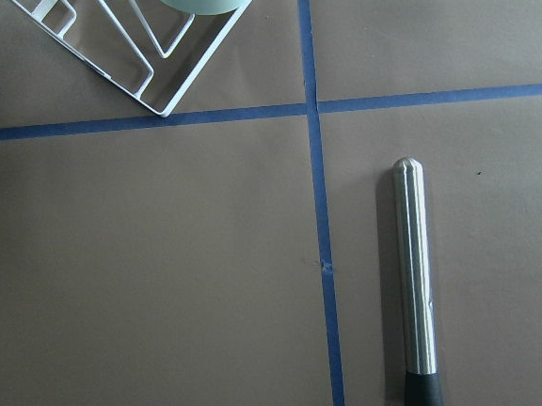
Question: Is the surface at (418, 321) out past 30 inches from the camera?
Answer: no

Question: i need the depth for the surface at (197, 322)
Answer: 14.2 inches

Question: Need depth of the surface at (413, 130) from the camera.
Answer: 14.3 inches

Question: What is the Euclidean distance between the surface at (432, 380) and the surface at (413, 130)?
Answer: 8.1 inches

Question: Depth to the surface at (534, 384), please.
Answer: 14.5 inches

